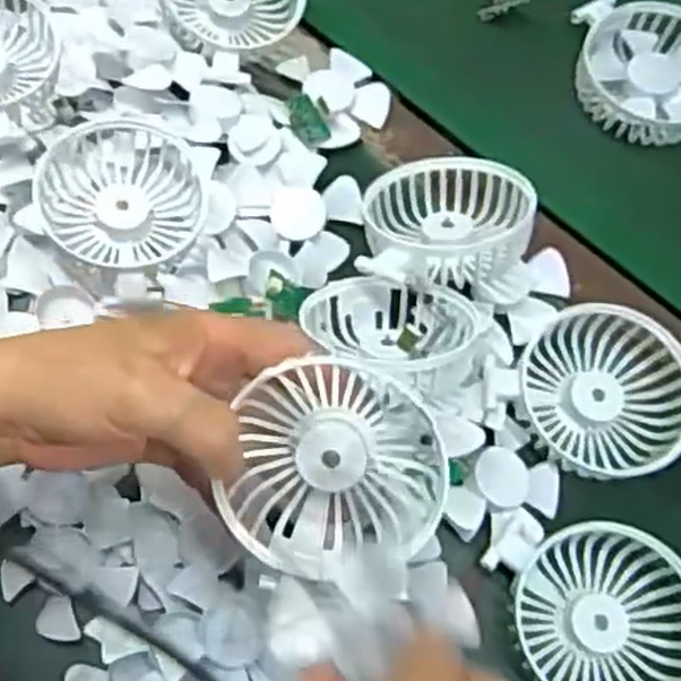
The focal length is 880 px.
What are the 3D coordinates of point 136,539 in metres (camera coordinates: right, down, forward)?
(-0.102, 0.099, 0.427)

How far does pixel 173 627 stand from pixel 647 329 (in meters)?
0.291

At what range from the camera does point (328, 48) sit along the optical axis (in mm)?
565

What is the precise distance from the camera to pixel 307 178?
0.512m

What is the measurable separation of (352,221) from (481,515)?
180mm

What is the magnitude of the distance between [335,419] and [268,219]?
18.4cm

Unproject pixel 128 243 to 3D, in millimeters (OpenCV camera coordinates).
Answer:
(-116, -53, 466)

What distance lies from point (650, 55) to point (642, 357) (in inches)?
8.10

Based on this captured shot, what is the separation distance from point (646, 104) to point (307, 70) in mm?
207

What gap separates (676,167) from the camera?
61.0cm

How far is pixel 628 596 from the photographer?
44.9 cm

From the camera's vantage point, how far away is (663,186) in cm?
61.0

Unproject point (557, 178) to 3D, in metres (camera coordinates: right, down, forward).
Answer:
(0.142, -0.108, 0.611)

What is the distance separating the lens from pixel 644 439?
48.1cm

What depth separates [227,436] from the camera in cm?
31.0

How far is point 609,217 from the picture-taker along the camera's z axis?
0.612 m

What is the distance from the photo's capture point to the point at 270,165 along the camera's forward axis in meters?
0.518

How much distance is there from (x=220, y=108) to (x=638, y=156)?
28.2cm
